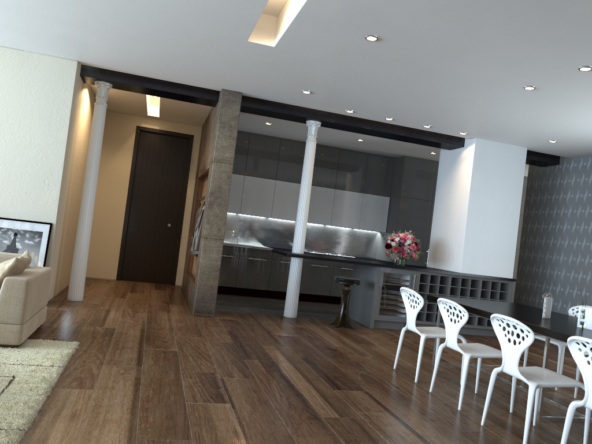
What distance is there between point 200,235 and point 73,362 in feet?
11.2

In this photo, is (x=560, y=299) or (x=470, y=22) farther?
(x=560, y=299)

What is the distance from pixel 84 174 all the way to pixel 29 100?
6.55 feet

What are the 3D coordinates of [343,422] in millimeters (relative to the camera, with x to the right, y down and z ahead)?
(318, 1341, 3422)

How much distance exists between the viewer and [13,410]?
9.59ft

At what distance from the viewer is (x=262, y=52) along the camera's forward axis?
5202 mm

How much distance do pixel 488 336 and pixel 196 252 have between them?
15.3 ft

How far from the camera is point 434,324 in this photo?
7.67 meters

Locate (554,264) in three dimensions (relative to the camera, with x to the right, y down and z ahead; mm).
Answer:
(4215, 694, 8371)

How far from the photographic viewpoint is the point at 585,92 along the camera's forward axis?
17.0ft

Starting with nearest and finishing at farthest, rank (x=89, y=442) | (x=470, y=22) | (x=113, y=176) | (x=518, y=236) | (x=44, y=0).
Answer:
1. (x=89, y=442)
2. (x=470, y=22)
3. (x=44, y=0)
4. (x=113, y=176)
5. (x=518, y=236)

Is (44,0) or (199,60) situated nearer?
(44,0)

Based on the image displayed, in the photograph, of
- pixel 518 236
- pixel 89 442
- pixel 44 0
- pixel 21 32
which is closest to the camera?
pixel 89 442

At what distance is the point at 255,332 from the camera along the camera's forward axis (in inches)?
240

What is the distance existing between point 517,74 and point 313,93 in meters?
2.44

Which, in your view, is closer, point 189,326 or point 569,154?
point 189,326

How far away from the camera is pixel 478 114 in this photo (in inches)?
256

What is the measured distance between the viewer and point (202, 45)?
5.20 metres

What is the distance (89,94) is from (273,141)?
3407 mm

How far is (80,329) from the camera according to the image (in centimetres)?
513

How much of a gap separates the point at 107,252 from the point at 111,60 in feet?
13.4

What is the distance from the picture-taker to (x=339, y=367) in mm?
4872

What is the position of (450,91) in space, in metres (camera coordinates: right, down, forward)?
(1.72, -1.45, 5.71)
